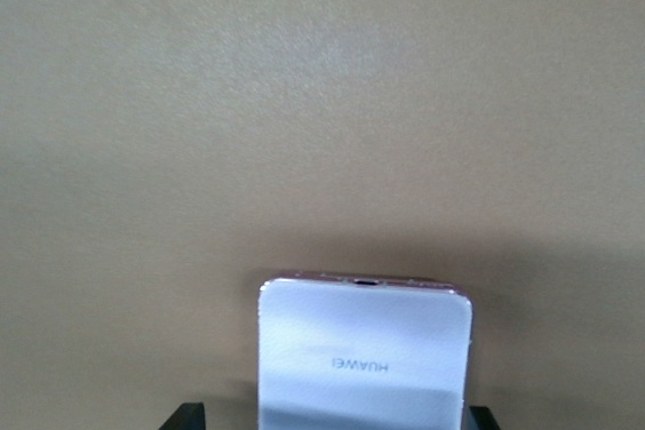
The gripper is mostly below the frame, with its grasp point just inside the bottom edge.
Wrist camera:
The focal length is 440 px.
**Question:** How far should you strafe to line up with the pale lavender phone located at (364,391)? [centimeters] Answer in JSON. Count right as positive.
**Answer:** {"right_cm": 0.9}

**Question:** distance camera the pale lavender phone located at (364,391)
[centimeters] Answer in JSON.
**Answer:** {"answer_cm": 15.1}

